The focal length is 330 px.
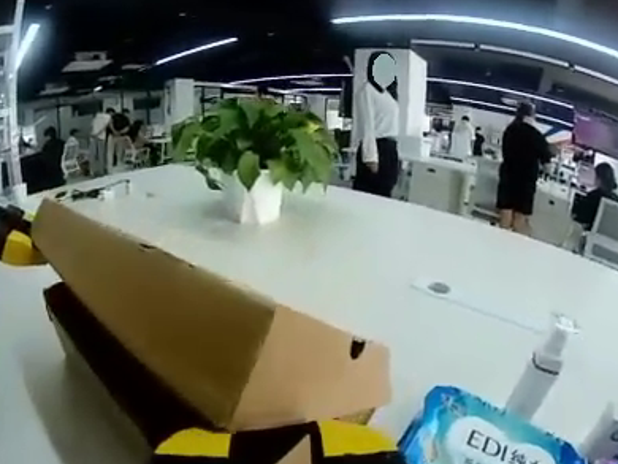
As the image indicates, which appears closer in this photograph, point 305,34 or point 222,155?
point 222,155

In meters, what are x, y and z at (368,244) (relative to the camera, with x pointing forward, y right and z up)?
(0.686, 0.123, -0.025)

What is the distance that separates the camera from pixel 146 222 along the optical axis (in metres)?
0.75

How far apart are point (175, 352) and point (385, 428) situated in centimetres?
23.2

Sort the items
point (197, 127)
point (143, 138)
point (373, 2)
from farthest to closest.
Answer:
point (143, 138) → point (373, 2) → point (197, 127)

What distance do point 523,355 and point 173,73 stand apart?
7.02 meters

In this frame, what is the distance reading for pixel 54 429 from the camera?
18.9cm

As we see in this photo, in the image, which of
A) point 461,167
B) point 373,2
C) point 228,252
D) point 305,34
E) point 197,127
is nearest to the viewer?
point 228,252

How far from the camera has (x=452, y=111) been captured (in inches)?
225.36

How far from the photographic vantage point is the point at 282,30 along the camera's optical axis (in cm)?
451.0

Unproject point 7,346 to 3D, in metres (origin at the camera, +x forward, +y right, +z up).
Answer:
(0.272, -0.378, -0.130)

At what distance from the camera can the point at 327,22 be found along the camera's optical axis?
13.761ft

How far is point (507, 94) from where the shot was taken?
16.732 feet

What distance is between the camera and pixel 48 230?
0.20 metres

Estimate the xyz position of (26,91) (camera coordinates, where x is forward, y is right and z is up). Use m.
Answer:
(4.041, -4.965, 2.846)

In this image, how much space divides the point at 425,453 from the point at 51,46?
617.6 cm

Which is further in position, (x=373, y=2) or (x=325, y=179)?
(x=373, y=2)

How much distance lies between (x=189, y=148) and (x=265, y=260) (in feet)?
1.07

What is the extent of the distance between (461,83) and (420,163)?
12.409ft

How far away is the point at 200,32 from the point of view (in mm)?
4400

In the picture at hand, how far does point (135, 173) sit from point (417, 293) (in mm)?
1561

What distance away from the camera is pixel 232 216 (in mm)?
790

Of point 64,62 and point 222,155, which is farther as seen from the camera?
point 64,62
